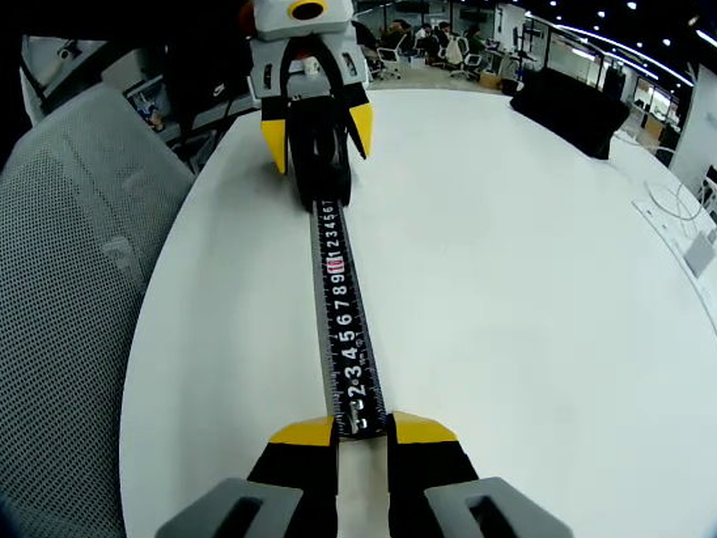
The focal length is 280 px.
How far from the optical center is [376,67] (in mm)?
3425

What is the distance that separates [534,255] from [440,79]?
173.37 inches

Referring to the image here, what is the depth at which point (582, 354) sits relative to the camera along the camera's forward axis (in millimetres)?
128

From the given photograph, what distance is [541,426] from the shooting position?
106 millimetres

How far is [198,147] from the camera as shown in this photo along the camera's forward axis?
3.830 ft

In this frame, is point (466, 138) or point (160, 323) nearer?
point (160, 323)

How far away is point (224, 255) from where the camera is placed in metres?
0.203

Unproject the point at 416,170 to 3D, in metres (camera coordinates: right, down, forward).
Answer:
(0.059, -0.100, 0.264)

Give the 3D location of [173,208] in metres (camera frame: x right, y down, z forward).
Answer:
(-0.221, -0.076, 0.274)

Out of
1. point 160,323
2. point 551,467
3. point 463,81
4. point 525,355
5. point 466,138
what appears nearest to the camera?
point 551,467

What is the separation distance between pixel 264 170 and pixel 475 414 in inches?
11.87

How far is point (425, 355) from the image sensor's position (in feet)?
0.464

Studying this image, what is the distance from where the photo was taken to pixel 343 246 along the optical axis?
0.602 feet

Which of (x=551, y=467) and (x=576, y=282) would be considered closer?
(x=551, y=467)

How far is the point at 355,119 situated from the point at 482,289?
0.168 meters

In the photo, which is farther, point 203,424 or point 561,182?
point 561,182

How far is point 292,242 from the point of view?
20.4 cm

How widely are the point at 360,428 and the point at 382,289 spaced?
8.7 cm

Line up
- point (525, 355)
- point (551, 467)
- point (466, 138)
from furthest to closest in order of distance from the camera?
point (466, 138)
point (525, 355)
point (551, 467)

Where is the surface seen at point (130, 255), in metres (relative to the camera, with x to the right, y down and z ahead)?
(-0.224, -0.017, 0.205)

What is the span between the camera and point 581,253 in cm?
18.3

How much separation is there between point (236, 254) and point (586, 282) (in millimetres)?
278

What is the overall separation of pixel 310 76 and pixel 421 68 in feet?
13.938
